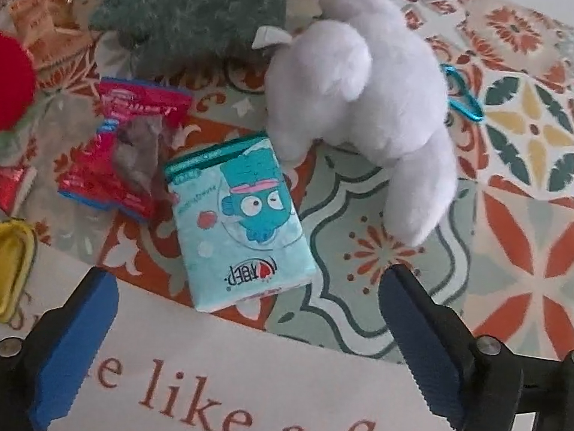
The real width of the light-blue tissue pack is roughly 0.050 m.
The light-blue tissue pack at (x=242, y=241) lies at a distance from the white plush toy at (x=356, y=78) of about 0.080 m.
